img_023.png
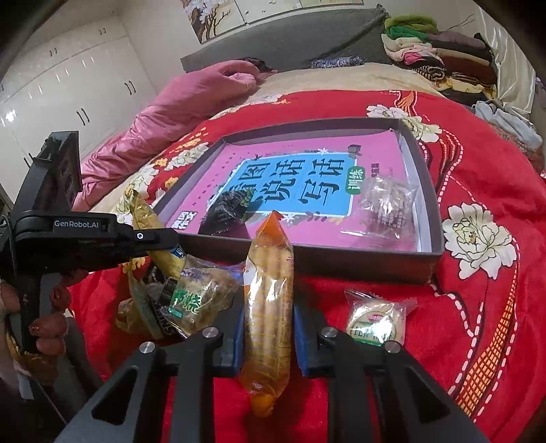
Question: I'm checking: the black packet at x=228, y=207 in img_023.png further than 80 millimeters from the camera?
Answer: yes

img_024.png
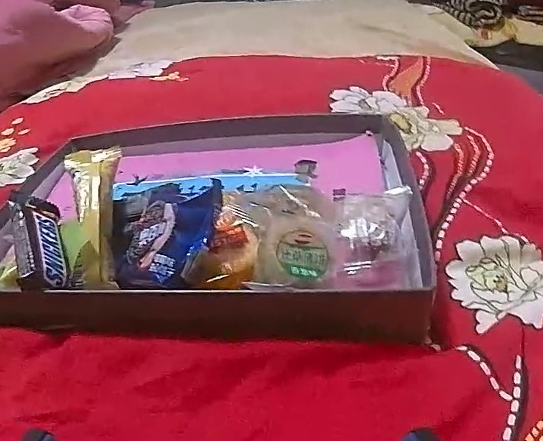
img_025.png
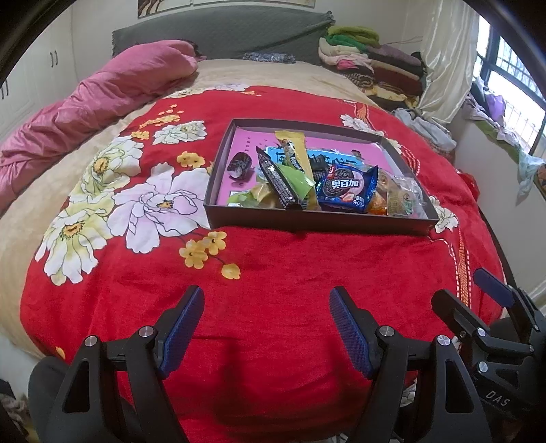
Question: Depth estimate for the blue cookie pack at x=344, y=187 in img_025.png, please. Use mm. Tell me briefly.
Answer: Roughly 226 millimeters.

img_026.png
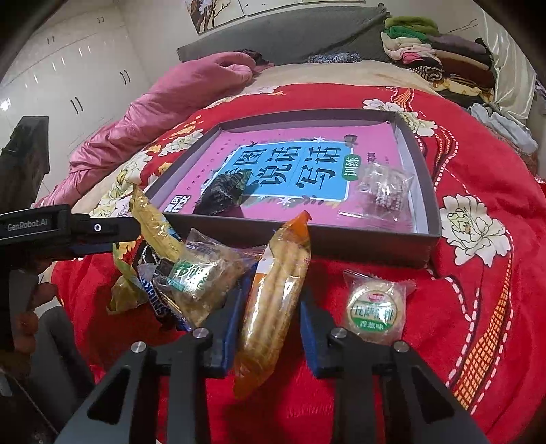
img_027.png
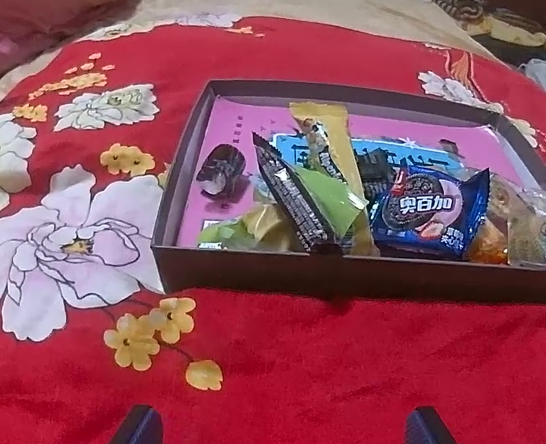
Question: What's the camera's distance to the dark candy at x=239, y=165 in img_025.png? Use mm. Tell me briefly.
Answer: The depth is 256 millimeters.

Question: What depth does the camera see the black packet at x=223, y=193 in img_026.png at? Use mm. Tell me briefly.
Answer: The black packet at x=223, y=193 in img_026.png sits about 176 millimeters away.

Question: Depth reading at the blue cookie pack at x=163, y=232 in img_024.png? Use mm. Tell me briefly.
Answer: Its depth is about 236 millimeters.

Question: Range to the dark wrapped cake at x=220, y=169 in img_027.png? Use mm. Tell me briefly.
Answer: It's about 269 millimeters away.

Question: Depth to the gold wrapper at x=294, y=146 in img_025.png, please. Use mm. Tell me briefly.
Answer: 231 millimeters from the camera.

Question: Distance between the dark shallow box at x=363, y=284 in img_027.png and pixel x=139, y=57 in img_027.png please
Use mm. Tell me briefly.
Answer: ~437 millimeters

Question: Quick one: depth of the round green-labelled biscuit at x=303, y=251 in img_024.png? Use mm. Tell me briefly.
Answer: About 222 millimeters from the camera.

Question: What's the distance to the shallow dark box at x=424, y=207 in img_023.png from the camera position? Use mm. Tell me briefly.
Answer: The camera is 139 millimeters from the shallow dark box at x=424, y=207 in img_023.png.

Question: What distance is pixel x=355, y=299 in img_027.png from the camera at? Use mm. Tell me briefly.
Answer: Maybe 219 millimeters.

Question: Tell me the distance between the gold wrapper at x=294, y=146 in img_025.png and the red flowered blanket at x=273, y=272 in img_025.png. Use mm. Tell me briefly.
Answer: That's roughly 145 millimeters.

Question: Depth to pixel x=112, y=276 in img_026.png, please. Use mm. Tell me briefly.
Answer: I'd say 194 millimeters.

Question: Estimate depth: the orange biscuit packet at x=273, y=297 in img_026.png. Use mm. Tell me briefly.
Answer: I'd estimate 98 millimeters.

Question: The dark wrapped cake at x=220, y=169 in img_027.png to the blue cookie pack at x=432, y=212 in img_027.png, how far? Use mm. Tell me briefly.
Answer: 137 millimeters

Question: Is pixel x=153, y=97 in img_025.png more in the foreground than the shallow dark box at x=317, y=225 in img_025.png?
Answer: no

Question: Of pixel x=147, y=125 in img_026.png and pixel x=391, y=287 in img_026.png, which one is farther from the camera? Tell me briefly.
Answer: Pixel x=147, y=125 in img_026.png is further.

